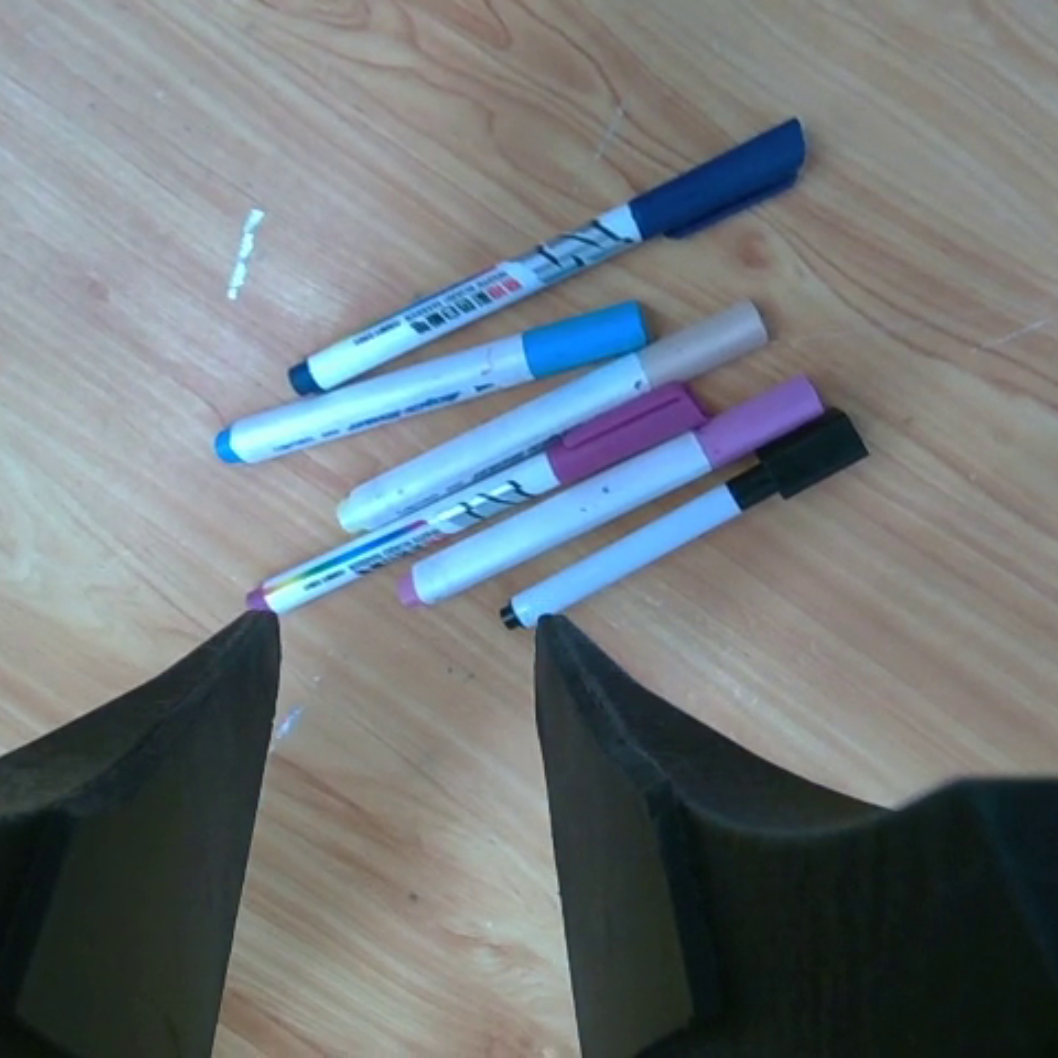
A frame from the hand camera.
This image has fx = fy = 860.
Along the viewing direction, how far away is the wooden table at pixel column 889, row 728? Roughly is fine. around 24 centimeters
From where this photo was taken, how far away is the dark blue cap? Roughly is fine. around 20 centimeters
